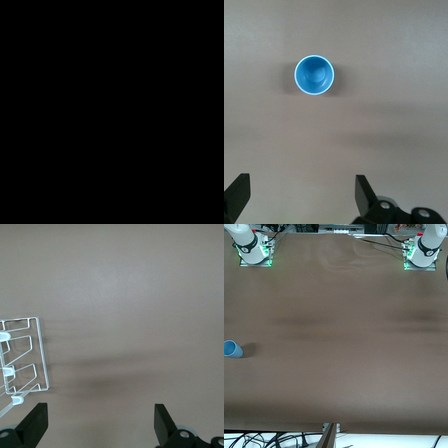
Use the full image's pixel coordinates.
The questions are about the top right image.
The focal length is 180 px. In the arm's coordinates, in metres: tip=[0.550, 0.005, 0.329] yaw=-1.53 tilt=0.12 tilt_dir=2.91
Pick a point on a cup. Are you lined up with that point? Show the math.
Cup: at (314, 74)
Going straight down, the gripper lands at: (314, 106)
Error right in the picture ~ 0.000 m
Error up in the picture ~ 0.083 m
Picture right, in the arm's axes = (cos(yaw), sin(yaw)) = (cos(-1.53), sin(-1.53)) = (0.041, -0.999)
Picture up, in the arm's axes = (-sin(yaw), cos(yaw)) = (0.999, 0.041)
Move = error right * picture right + error up * picture up = 0.000 * (0.041, -0.999) + 0.083 * (0.999, 0.041) = (0.083, 0.003) m
New position = tip + move = (0.550, 0.005) + (0.083, 0.003) = (0.633, 0.008) m
Length of the move = sqrt(0.083**2 + 0.003**2) = 0.083 m
Lined up (within 0.02 m)? 0.083 >= 0.02, so no
